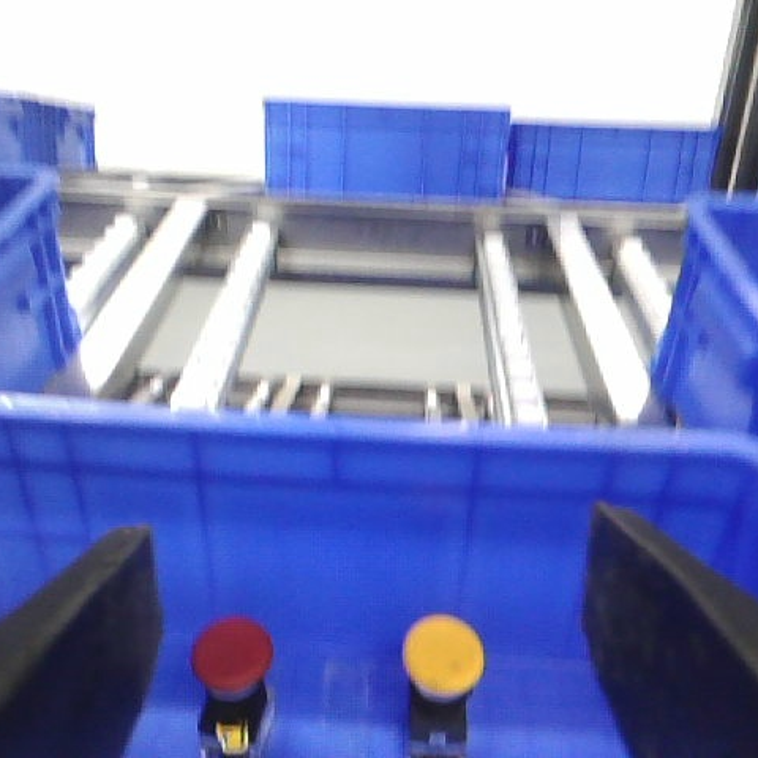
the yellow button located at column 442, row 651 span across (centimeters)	3.8
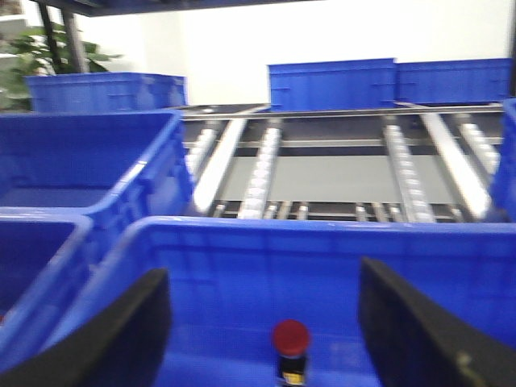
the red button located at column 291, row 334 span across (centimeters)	3.5
